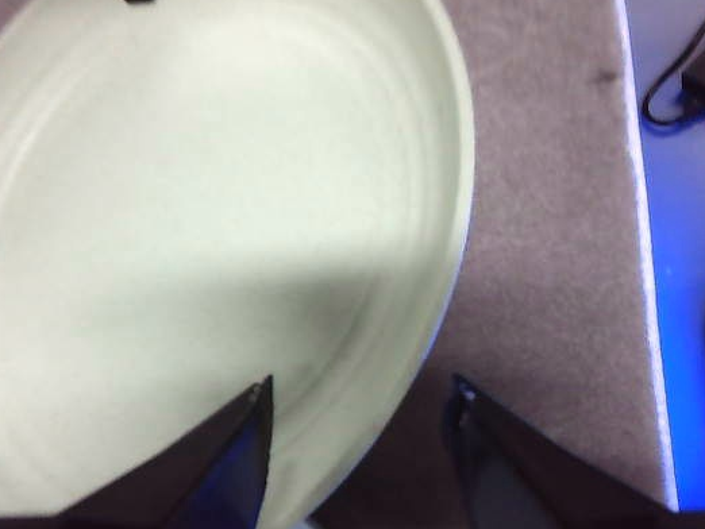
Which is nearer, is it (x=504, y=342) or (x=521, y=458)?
(x=521, y=458)

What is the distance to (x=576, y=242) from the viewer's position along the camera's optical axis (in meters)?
0.220

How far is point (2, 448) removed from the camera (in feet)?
0.680

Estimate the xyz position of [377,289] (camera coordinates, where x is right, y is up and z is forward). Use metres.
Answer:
(0.008, -0.008, 0.192)

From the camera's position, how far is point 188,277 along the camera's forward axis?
0.681ft

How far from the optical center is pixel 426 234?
0.178 metres

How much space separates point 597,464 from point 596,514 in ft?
0.458

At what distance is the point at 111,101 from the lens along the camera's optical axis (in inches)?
9.53

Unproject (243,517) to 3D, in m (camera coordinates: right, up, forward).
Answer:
(-0.019, -0.044, 0.107)

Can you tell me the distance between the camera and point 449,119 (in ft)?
0.561

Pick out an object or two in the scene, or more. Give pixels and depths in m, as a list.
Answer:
- plate (189, 219): 0.214 m

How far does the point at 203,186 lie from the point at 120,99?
0.058m

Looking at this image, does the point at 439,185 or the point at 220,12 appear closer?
the point at 439,185

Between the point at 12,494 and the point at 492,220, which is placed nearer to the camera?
the point at 12,494

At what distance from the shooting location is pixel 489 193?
23.9 centimetres

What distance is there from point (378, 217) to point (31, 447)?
139mm

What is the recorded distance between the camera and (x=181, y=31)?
231 millimetres

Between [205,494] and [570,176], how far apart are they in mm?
183
